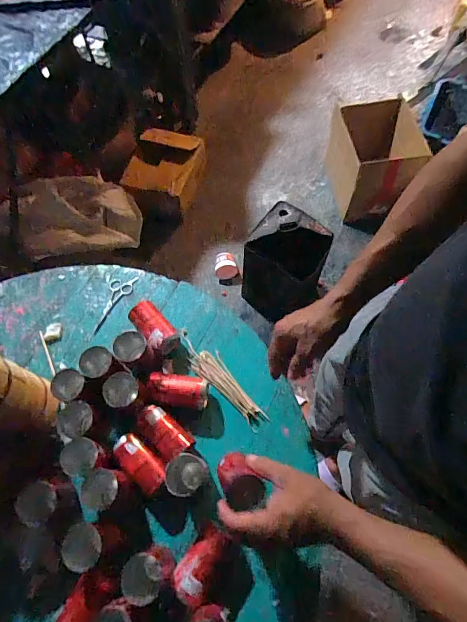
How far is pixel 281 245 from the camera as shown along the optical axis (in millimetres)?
1265

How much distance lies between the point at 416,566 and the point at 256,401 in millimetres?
337

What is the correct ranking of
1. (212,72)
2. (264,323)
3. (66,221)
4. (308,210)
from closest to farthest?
(66,221) < (264,323) < (308,210) < (212,72)

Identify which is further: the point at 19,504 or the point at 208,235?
the point at 208,235

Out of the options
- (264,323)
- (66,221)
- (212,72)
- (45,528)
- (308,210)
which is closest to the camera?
(45,528)

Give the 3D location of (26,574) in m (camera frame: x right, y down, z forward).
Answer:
(-0.309, 0.393, 0.562)

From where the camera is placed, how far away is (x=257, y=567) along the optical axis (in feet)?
1.861

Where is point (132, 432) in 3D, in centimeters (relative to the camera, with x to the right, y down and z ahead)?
(-16.2, 19.4, 60.2)

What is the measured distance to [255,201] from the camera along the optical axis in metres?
1.805

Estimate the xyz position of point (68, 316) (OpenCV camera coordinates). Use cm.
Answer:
(-32.5, 1.1, 74.4)

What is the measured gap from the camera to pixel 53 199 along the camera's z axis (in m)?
1.348

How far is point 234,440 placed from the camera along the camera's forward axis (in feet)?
2.056

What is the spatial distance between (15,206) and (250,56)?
159.7 centimetres

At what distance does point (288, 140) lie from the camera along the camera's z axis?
1910 millimetres

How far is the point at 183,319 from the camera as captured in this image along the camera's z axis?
2.363 ft

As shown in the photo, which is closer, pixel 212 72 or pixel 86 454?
pixel 86 454

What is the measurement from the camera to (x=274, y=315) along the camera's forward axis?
150.9 centimetres

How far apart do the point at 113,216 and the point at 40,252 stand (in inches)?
11.89

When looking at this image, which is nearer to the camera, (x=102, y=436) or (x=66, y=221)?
(x=102, y=436)

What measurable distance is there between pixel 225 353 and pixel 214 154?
4.378 feet

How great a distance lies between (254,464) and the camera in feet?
1.598

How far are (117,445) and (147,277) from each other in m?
0.332

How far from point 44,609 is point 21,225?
1.167m
